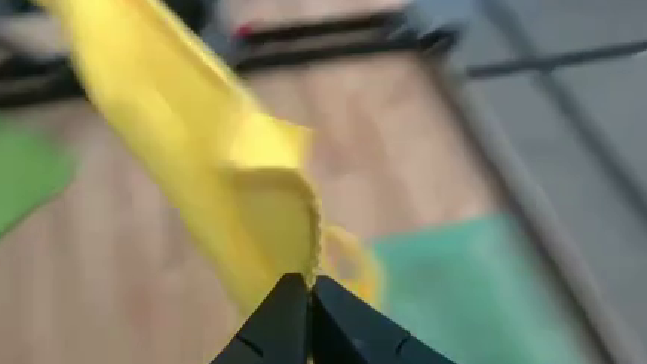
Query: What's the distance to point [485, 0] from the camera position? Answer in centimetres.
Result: Around 238.6 cm.
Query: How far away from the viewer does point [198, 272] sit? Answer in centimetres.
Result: Around 53.6 cm.
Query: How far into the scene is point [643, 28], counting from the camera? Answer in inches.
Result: Around 94.7 in.
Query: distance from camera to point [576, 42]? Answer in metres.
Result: Around 2.290 m.
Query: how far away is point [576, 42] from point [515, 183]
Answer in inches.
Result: Around 76.3 in.
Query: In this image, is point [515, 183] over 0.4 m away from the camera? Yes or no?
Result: Yes.
